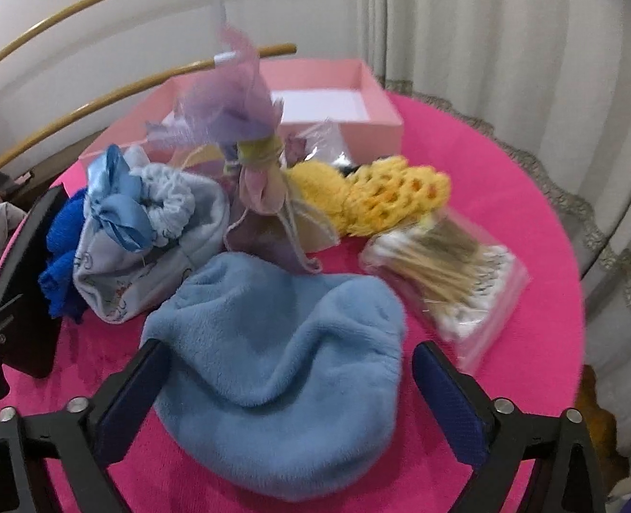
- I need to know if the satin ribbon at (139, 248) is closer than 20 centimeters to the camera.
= Yes
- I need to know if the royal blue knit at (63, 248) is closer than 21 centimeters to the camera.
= Yes
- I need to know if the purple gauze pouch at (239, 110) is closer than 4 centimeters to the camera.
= No
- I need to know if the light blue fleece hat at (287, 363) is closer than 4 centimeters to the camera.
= No
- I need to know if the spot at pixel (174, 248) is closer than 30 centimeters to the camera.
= Yes
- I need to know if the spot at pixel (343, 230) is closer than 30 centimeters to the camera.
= Yes
